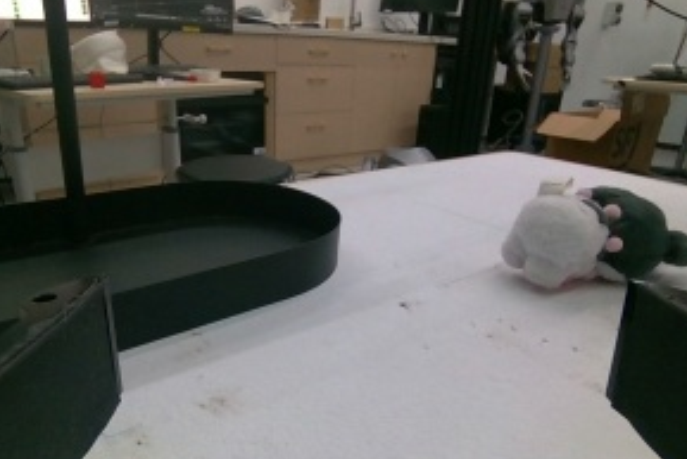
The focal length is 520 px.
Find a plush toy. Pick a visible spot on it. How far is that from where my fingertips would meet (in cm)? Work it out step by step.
Where the fingertips would meet: pixel (355, 304), depth ≈ 11.4 cm
Plush toy: pixel (590, 234), depth ≈ 29.4 cm
Ahead = object depth − fingertip depth = 29.4 − 11.4 = 18.0 cm
Right of the fingertips ≈ 15.0 cm
Down from the fingertips ≈ -2.8 cm
Distance = √(ahead² + right² + down²) = √(18.0² + 15.0² + (-2.8)²) = 23.6 cm
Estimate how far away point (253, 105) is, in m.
2.915
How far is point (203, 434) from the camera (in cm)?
19.2
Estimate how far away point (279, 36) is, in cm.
274.9
